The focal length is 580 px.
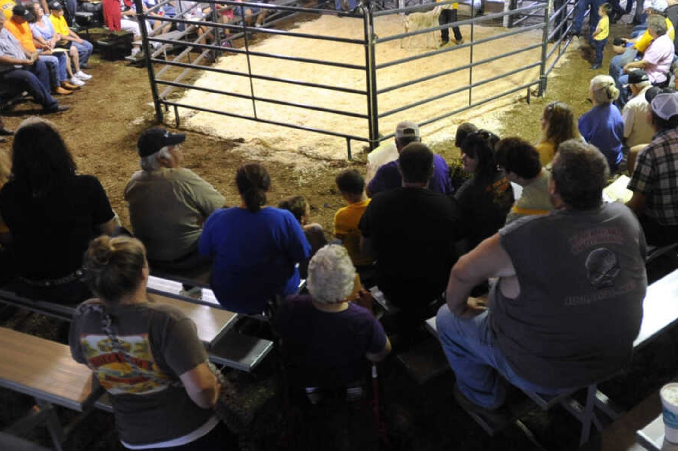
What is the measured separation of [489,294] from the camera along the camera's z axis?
2399 mm

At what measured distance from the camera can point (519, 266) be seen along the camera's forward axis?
2072mm

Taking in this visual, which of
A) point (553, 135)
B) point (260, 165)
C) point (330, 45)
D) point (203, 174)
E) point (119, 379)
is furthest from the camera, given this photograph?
point (330, 45)

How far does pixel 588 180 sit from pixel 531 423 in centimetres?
158

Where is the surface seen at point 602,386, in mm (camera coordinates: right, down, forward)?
(1491, 912, 3157)

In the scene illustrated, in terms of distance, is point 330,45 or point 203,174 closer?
point 203,174

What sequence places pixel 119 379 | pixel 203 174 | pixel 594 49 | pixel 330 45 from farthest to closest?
pixel 330 45 > pixel 594 49 > pixel 203 174 > pixel 119 379

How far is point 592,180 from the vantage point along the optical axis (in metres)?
1.92

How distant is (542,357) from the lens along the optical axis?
2.23 metres

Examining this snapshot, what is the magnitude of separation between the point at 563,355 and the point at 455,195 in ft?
4.88

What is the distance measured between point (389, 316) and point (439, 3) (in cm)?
352

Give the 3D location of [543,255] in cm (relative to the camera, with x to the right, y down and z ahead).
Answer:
(74, 11, 201)

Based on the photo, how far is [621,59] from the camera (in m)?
6.77

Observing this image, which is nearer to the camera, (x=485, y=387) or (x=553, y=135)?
(x=485, y=387)

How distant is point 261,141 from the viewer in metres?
6.86

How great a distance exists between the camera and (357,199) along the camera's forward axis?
11.8 ft

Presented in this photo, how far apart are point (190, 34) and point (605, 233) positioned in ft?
34.2

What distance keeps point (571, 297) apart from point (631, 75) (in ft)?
14.0

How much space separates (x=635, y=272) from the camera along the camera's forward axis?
210cm

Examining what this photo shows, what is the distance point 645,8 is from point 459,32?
10.9 ft

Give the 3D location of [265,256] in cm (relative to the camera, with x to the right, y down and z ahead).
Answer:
(-36, 16, 314)

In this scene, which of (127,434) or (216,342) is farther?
(216,342)

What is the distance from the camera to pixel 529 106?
7.41 metres
